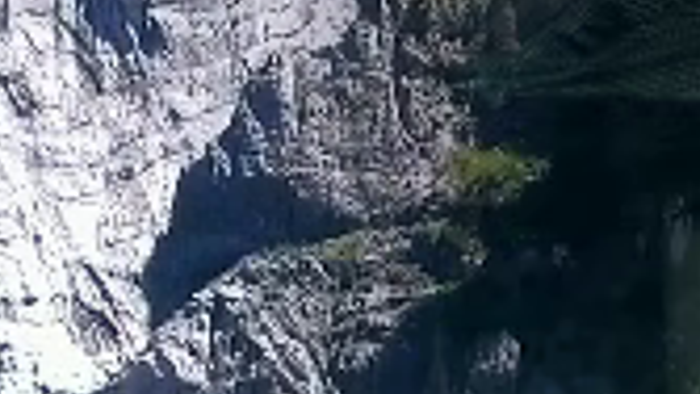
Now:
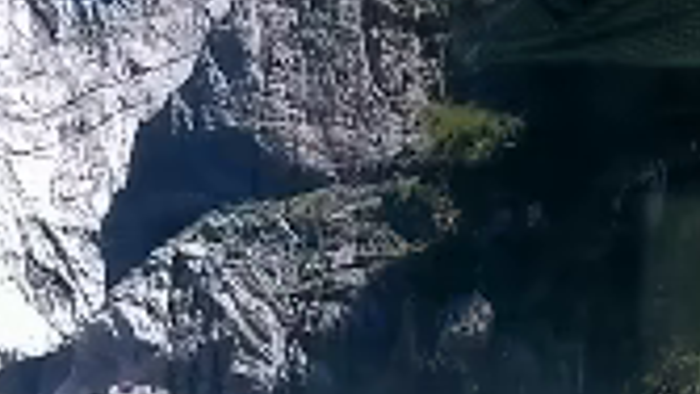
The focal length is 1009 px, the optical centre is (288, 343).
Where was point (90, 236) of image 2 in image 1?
[133, 279]
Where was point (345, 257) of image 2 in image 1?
[378, 298]
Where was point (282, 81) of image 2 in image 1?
[316, 129]
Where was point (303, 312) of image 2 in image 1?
[337, 351]
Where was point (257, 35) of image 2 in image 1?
[292, 85]
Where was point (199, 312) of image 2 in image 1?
[238, 353]
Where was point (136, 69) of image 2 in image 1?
[177, 118]
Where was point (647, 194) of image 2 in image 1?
[670, 232]
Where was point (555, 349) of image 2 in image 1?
[582, 385]
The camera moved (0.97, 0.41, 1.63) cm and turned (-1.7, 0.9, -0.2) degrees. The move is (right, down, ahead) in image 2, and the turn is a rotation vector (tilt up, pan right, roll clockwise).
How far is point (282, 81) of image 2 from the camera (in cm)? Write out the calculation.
Match in image 1: (316, 129)
Lens distortion: small
With the camera's turn undone = (316, 129) rotated by (1.7, -0.9, 0.2) degrees = (301, 98)
Parallax in x = 301 − 282 = 19 px
Pixels from centre = 301 − 288 = 13 px
Depth = (focal length × move right − pixels from centre × move ahead) / parallax = (1009 × 0.97 − 13 × 1.63) / 19 = (978.73 − 21.19) / 19 = 957.54 / 19 = 50.4 cm
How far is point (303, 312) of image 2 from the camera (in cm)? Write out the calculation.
Match in image 1: (337, 351)
Lens distortion: small
With the camera's turn undone = (337, 351) rotated by (1.7, -0.9, 0.2) degrees = (321, 321)
Parallax in x = 321 − 303 = 18 px
Pixels from centre = 321 − 288 = 33 px
Depth = (focal length × move right − pixels from centre × move ahead) / parallax = (1009 × 0.97 − 33 × 1.63) / 18 = (978.73 − 53.79) / 18 = 924.94 / 18 = 51.4 cm
